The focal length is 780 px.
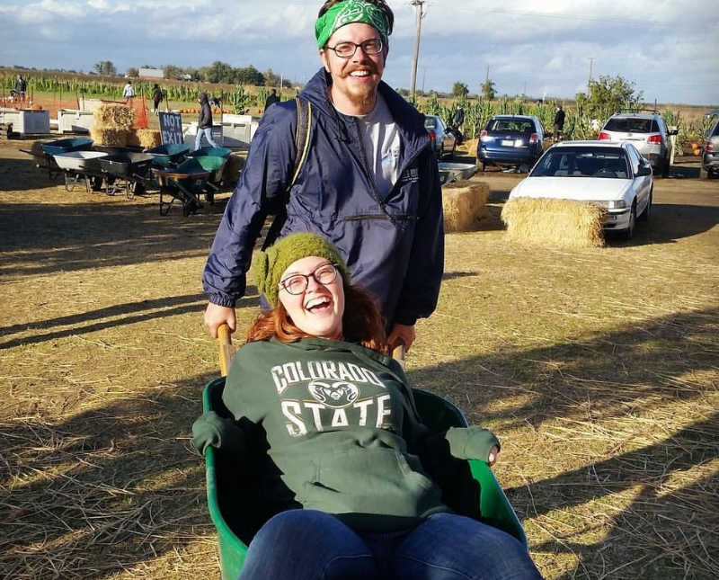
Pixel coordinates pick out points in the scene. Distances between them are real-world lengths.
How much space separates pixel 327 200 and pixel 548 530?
6.03ft

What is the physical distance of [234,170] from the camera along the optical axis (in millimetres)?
15820

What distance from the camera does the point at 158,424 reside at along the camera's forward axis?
4.49 metres

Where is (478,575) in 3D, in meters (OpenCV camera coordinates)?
(0.26, 0.62, 1.70)

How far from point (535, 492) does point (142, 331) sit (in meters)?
3.66

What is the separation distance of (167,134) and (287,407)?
55.2ft

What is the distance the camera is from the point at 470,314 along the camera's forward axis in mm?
7219

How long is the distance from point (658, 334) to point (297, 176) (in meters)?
4.92

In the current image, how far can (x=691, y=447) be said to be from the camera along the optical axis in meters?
4.51

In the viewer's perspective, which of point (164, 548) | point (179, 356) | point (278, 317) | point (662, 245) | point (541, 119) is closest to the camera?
point (278, 317)

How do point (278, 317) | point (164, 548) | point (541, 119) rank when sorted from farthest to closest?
point (541, 119) → point (164, 548) → point (278, 317)

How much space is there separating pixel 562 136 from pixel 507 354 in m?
33.2

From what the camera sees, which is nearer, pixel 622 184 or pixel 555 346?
pixel 555 346

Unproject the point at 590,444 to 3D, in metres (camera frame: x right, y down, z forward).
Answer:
(1.32, 0.88, 4.48)

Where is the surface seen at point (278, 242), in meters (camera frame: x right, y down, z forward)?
(-0.27, -0.16, 2.61)

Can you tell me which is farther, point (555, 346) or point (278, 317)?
point (555, 346)

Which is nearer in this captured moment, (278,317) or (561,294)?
(278,317)

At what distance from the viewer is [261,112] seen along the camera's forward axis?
4109 centimetres

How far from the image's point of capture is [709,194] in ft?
64.1

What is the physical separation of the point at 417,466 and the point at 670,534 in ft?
6.35

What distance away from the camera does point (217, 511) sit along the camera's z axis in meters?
1.86

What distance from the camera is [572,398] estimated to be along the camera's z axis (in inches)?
205

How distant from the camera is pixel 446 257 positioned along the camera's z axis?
10.0 m
